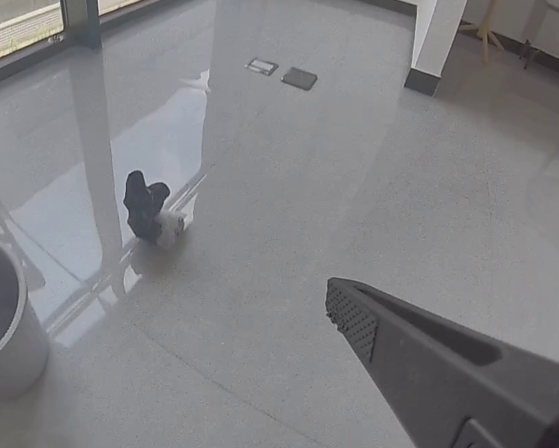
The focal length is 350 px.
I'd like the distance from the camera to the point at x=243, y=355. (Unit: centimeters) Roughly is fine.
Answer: Depth: 68 centimeters.
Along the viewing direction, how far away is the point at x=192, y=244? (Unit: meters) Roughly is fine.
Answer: It's 0.79 meters away.
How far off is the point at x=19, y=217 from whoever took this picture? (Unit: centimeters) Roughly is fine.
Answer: That's 69 centimeters.
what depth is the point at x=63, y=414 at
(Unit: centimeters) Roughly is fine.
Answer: Approximately 52 centimeters.
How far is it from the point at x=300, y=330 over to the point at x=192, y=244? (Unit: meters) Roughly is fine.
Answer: My estimate is 0.29 meters.
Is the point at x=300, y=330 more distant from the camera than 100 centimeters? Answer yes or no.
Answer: no
